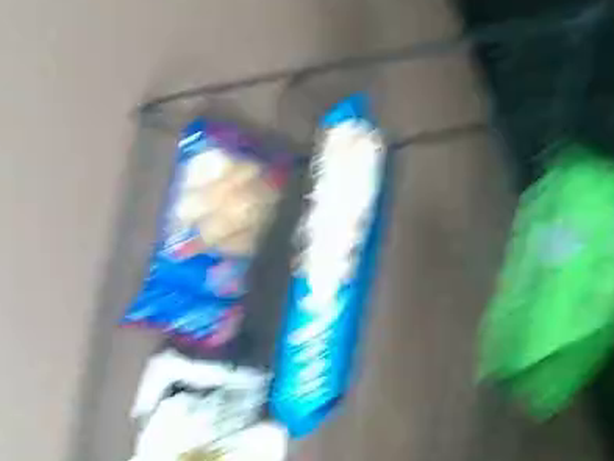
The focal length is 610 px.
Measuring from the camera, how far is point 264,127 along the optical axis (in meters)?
0.613

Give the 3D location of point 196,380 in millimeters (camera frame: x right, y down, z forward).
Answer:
(-100, 136, 533)

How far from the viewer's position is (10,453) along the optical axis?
50.0 centimetres

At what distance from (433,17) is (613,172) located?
0.482 metres

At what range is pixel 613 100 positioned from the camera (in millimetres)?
693

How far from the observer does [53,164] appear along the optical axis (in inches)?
20.47

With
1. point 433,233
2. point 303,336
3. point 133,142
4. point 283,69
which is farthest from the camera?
point 433,233

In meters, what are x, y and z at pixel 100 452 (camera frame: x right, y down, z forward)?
(-0.194, 0.210, 0.539)

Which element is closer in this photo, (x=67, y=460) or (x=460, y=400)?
(x=67, y=460)

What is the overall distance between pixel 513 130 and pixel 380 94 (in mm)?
203

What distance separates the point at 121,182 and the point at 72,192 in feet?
0.149

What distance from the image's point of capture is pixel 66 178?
525mm

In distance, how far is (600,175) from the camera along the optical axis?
0.971ft

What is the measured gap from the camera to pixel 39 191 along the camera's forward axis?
514 mm

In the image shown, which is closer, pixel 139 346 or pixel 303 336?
pixel 303 336

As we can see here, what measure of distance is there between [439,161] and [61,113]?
42.6 cm

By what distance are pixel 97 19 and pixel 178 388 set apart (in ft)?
1.119

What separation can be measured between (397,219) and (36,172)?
0.390 m

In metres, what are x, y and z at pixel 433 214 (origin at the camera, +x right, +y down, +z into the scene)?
(0.146, -0.017, 0.731)

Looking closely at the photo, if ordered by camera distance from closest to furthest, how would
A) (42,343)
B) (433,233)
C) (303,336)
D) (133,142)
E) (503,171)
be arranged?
(303,336)
(42,343)
(133,142)
(433,233)
(503,171)

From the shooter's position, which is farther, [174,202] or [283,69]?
[283,69]

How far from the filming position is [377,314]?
693mm

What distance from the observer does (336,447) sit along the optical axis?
66.8 centimetres
